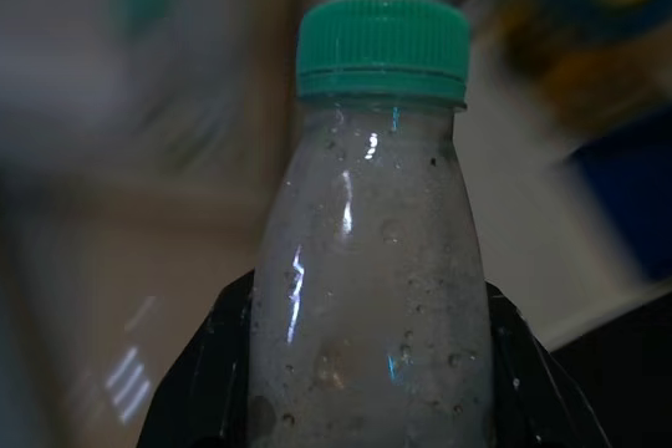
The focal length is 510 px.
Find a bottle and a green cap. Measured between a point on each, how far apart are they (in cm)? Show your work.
Bottle: pixel (371, 361), depth ≈ 6.7 cm
Green cap: pixel (396, 46), depth ≈ 7.0 cm
Difference in the image plane ≈ 4.3 cm
Depth difference = 7.0 − 6.7 = 0.3 cm
Straight-line distance = √(difference in the image plane² + depth difference²) = √(4.3² + 0.3²) = 4.3 cm
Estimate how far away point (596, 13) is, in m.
0.79
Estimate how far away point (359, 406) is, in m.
0.07
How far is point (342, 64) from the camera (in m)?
0.07
